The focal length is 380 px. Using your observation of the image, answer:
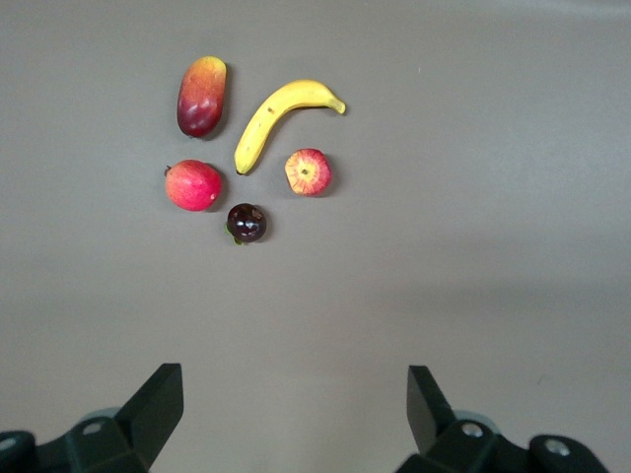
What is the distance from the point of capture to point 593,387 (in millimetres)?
611

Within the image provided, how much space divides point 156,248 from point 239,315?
17.8cm

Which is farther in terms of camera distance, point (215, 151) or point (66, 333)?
point (66, 333)

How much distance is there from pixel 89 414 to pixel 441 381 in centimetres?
62.2

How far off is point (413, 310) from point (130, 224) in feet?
1.605

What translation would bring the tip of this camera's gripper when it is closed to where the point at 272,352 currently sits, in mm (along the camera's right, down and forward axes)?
(-67, 126, 479)

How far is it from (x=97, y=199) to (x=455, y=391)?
0.676 meters

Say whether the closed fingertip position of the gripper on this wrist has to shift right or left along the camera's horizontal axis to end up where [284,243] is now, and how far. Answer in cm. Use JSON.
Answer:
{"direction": "left", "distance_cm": 4.5}

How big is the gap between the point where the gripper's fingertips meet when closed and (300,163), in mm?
416

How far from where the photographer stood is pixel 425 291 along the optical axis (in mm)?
613

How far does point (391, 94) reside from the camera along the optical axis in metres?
0.584

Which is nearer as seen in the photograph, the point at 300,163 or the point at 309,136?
the point at 300,163

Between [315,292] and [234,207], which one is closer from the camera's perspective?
[234,207]

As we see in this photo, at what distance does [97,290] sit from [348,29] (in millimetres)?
595

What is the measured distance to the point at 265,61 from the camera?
592 mm

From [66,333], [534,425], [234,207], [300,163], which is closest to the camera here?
[300,163]

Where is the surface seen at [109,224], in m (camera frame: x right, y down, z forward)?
(-0.351, -0.028, 0.638)

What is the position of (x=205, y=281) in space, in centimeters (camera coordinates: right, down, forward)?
(-18.9, 6.8, 63.8)

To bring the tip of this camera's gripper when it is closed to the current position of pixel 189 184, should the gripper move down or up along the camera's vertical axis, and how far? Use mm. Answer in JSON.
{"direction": "up", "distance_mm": 144}

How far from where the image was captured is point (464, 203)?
59.4 cm

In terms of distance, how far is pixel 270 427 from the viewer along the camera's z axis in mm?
660

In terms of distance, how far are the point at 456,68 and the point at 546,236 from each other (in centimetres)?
29.2

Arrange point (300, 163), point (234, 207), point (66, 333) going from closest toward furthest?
point (300, 163)
point (234, 207)
point (66, 333)

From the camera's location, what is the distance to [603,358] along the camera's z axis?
604 mm

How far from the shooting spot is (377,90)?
0.585 metres

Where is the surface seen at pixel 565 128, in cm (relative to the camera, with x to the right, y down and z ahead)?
(37.2, -16.9, 57.1)

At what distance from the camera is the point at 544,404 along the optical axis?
0.620m
